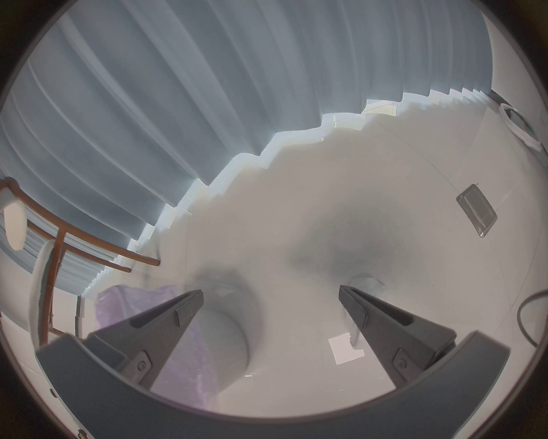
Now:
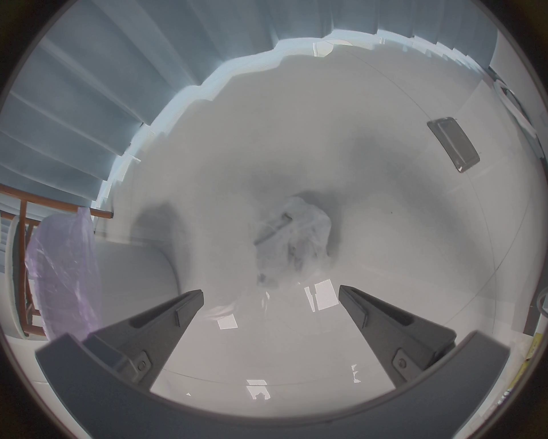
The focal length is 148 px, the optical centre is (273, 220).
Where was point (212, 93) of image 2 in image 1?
[265, 162]
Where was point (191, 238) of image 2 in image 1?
[262, 306]
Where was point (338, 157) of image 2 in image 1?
[391, 241]
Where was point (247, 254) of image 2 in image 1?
[320, 323]
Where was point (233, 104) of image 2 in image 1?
[291, 180]
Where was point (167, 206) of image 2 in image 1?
[232, 271]
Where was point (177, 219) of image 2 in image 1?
[245, 286]
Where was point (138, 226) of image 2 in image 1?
[194, 283]
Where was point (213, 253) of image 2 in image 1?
[286, 321]
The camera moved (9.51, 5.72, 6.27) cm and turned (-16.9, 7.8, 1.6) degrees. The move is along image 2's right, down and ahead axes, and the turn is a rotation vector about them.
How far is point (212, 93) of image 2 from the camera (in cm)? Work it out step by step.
Match in image 1: (265, 162)
Lens distortion: too large to triangulate
Estimated depth ≈ 34.5 cm
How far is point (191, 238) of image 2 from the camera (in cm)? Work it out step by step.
Match in image 1: (262, 306)
Lens distortion: too large to triangulate
Estimated depth ≈ 25.9 cm
